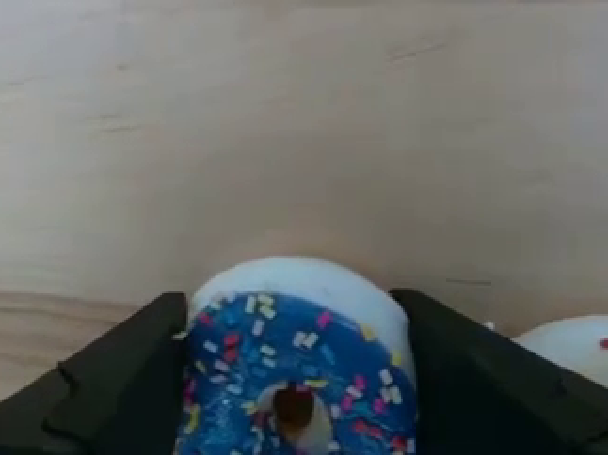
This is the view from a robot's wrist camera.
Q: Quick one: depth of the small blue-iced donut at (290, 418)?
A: About 99 mm.
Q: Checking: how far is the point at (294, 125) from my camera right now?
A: About 99 mm.
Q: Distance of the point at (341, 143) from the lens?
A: About 99 mm.
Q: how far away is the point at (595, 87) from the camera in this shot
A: About 94 mm.
